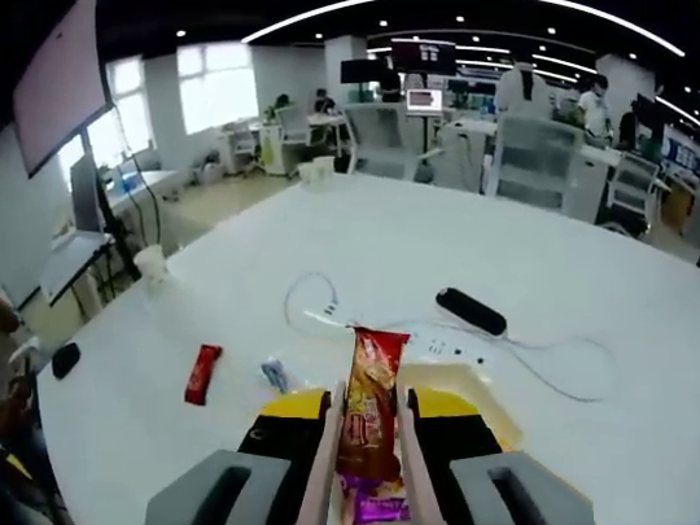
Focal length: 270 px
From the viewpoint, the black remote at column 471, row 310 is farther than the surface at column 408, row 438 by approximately 300 mm.
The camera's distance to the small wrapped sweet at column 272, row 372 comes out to 320 mm.
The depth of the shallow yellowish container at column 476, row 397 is 256 mm.
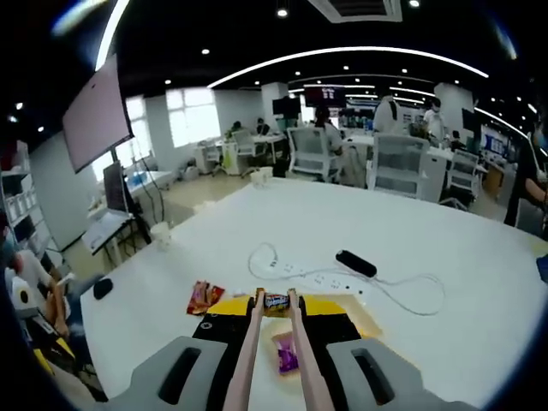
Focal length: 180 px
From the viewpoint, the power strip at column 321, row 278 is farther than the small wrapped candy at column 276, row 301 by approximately 291 mm.
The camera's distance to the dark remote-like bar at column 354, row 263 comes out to 409 mm.
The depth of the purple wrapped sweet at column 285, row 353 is 233 mm.
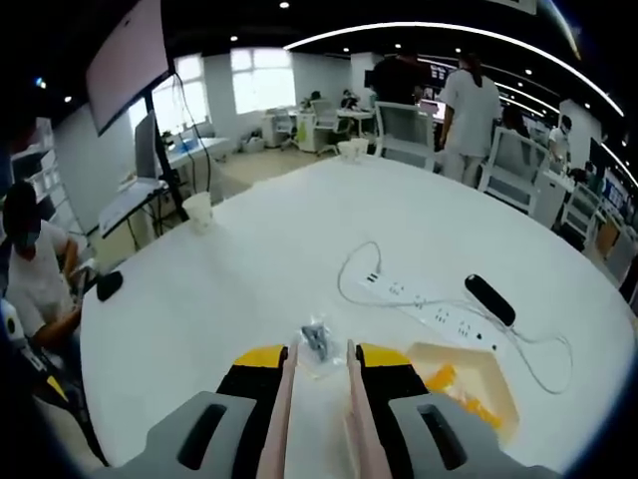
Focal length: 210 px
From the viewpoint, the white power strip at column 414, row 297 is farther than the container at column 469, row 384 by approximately 123 mm.
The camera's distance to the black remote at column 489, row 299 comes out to 257 mm.
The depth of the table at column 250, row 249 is 401 mm.
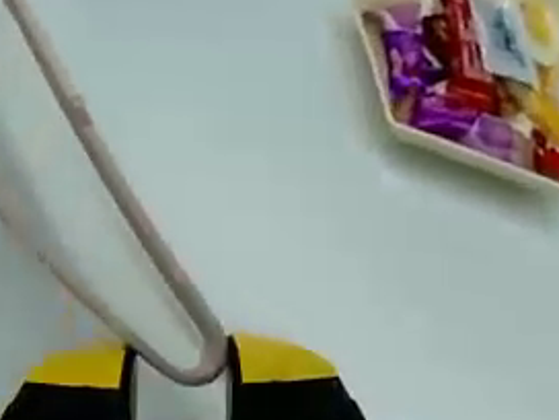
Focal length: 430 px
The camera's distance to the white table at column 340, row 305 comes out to 216 mm.
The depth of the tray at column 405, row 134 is 226 mm.
